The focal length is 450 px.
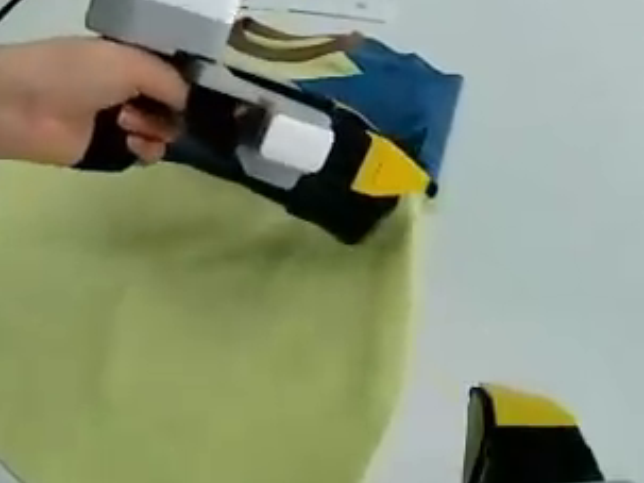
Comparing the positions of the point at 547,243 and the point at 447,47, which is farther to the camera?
the point at 447,47

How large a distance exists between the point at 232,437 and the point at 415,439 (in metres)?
0.079

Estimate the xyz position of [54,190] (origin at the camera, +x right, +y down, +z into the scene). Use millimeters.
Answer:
(-194, -34, 283)

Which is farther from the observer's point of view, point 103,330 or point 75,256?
point 75,256

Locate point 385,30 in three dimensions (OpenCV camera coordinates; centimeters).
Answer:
(7.5, -21.0, 42.5)

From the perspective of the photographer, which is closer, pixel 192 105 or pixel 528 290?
pixel 192 105

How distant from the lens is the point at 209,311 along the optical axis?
0.732ft

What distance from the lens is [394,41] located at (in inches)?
15.98

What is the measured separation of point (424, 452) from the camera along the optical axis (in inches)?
7.02

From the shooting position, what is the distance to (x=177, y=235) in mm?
256

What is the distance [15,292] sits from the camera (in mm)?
225

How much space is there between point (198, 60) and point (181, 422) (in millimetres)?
160

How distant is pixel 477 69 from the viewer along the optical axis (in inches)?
14.64

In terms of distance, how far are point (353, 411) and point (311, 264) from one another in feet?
0.278

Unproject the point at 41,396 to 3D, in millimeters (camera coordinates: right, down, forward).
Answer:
(-135, 85, 186)

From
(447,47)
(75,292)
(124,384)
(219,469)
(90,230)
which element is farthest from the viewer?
(447,47)

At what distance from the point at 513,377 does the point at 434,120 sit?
0.185m

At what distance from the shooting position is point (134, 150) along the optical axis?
0.200 metres

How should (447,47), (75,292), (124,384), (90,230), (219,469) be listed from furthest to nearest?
1. (447,47)
2. (90,230)
3. (75,292)
4. (124,384)
5. (219,469)

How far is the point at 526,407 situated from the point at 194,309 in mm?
171

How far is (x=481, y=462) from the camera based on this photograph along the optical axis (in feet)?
0.292

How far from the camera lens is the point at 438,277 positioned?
236 mm

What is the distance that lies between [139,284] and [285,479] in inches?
5.22
